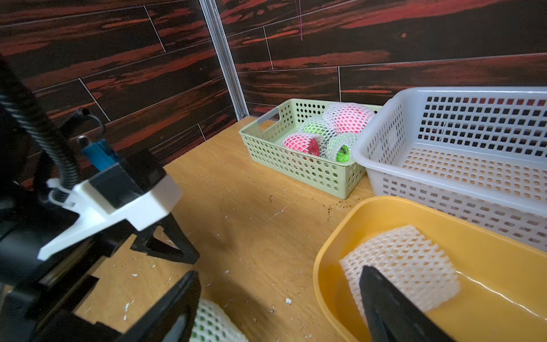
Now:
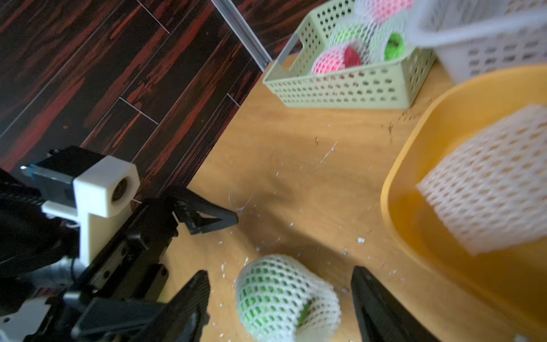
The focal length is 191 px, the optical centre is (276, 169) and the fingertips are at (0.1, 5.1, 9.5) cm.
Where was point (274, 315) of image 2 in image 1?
out of view
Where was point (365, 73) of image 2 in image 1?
[321, 163]
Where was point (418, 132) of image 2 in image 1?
[348, 219]
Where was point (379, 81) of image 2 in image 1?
[328, 172]
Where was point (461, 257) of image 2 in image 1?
[360, 328]
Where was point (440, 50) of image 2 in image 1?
[368, 170]
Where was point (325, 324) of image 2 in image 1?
out of view
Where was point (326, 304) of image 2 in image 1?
out of view
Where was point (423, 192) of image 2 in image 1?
[343, 267]
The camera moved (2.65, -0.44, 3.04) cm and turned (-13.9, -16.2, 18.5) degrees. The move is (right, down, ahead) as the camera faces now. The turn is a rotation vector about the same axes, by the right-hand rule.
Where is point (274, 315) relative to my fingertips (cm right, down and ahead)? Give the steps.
In image 1: out of view, so can't triangulate
Depth ~ 16.7 cm
Right of the camera ~ -0.2 cm
Down from the camera ~ 12.0 cm
Offset = (right, down, depth) - fingertips = (-0.2, 12.0, 16.7) - (0.1, 5.1, 9.5) = (-0.3, 6.9, 7.2) cm
Between the fingers? no
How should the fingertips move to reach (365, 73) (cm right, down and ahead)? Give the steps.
In image 1: (321, 163)
Lens distortion: small, but non-square pixels can throw off triangulation
Depth ~ 24.9 cm
Right of the camera ~ 11.6 cm
Down from the camera ~ -11.6 cm
Offset = (right, down, depth) - fingertips = (11.6, -11.6, 24.9) - (0.1, 5.1, 9.5) = (11.5, -16.7, 15.4) cm
Between the fingers? no
